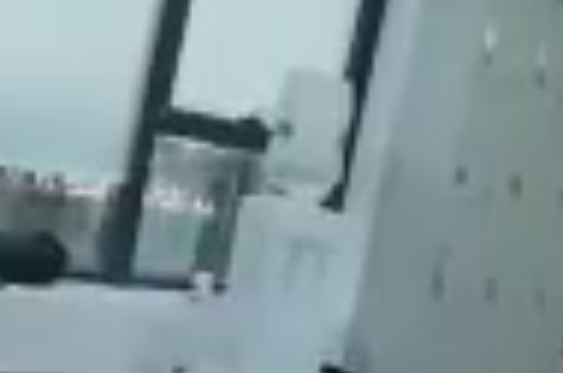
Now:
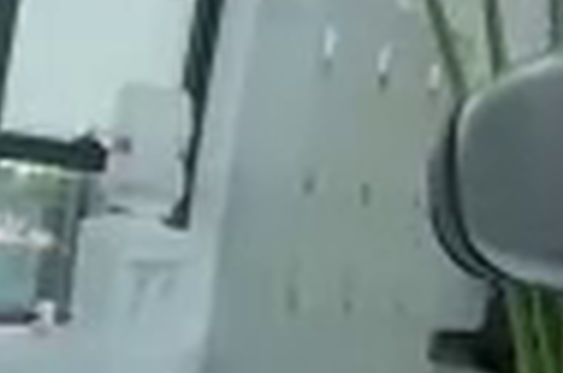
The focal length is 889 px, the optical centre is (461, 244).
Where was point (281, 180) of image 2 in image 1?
[434, 169]
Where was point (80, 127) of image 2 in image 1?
[245, 108]
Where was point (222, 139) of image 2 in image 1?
[379, 127]
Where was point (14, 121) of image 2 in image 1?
[184, 99]
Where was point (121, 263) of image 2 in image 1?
[277, 240]
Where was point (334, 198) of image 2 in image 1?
[485, 190]
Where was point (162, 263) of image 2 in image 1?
[316, 242]
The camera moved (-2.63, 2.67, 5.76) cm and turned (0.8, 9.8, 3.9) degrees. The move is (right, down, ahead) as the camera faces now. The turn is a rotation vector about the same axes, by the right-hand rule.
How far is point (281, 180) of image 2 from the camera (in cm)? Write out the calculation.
In image 1: (434, 169)
Lens distortion: small
Without the rotation = (434, 169) rotated by (-0.8, -9.8, -3.9) degrees = (275, 187)
Parallax in y = 187 - 180 = 7 px, too small to triangulate
Estimated depth: about 324.8 cm
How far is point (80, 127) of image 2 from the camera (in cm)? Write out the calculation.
In image 1: (245, 108)
Lens distortion: too large to triangulate
Estimated depth: about 328.6 cm
